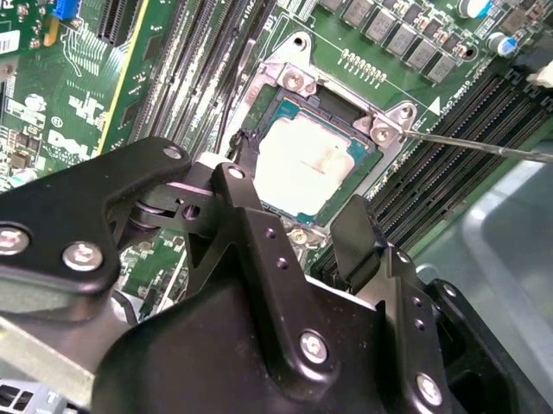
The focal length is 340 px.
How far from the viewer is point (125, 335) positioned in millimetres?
60

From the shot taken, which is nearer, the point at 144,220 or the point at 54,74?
the point at 144,220

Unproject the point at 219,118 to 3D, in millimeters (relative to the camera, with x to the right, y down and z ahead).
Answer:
(-25, -39, 157)

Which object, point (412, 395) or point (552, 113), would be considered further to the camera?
point (552, 113)

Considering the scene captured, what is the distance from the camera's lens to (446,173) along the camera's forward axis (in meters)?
0.168

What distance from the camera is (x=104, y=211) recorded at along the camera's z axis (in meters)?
0.072

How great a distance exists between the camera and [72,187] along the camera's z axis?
73mm

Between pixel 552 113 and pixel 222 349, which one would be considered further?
pixel 552 113

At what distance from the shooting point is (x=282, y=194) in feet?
0.564

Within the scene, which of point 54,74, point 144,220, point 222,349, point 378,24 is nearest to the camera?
point 222,349

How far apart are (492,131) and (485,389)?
114 mm

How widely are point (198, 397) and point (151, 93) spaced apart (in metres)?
0.133

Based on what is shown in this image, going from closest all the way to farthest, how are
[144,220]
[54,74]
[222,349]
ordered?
[222,349] < [144,220] < [54,74]

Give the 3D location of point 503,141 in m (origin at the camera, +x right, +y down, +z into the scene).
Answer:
(0.105, -0.029, 0.156)

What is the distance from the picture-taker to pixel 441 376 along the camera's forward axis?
72 mm

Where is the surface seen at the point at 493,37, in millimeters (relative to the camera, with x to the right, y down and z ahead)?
(86, -66, 134)

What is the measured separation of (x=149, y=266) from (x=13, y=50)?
13.5 cm

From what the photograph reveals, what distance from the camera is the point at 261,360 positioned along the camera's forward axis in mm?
62

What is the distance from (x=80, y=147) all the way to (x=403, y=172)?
16.1cm

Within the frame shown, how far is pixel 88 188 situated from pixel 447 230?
0.176m

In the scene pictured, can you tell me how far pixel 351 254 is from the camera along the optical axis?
12.7cm

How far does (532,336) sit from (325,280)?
10.2cm

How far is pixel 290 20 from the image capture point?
0.135m
